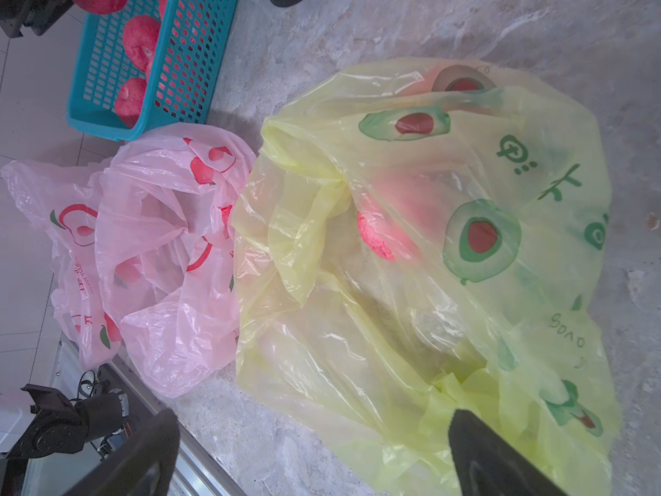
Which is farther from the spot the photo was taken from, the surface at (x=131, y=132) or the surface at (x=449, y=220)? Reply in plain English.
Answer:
Looking at the surface at (x=131, y=132) and the surface at (x=449, y=220), the one further back is the surface at (x=131, y=132).
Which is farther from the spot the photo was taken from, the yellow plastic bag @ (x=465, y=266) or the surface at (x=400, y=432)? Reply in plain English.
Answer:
Looking at the yellow plastic bag @ (x=465, y=266) and the surface at (x=400, y=432), the one further back is the surface at (x=400, y=432).
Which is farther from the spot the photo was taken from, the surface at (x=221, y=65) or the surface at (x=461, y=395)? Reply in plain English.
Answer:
Looking at the surface at (x=221, y=65) and the surface at (x=461, y=395), the one further back is the surface at (x=221, y=65).
